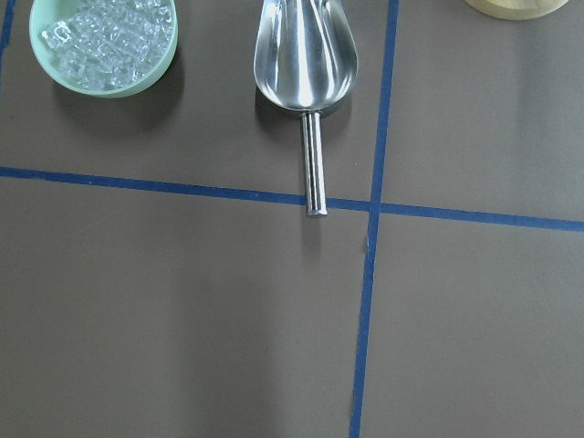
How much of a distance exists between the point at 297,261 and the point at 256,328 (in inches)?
3.05

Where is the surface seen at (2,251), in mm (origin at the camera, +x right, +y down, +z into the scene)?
(-295, 34, 426)

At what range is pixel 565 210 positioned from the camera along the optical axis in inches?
16.33

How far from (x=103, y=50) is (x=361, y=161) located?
26.8 cm

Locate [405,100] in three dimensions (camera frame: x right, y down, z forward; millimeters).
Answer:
(113, -118, 426)

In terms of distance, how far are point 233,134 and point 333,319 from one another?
211 mm

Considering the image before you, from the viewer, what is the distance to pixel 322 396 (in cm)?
40.9

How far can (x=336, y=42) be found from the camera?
1.320 ft

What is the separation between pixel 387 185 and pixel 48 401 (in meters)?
0.40

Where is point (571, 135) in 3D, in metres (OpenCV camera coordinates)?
(0.278, -0.082, 0.419)

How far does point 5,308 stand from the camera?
0.42m

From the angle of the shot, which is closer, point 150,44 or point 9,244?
point 150,44

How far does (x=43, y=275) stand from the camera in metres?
0.42

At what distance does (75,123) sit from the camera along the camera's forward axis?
1.419 feet

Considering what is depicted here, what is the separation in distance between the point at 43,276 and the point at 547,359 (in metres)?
0.50

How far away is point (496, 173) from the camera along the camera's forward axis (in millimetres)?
419

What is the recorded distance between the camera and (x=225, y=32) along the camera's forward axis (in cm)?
43.5

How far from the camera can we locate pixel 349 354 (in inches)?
16.18

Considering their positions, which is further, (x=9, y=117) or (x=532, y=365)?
(x=9, y=117)

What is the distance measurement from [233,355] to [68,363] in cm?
16.4

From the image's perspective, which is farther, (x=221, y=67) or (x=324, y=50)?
(x=221, y=67)
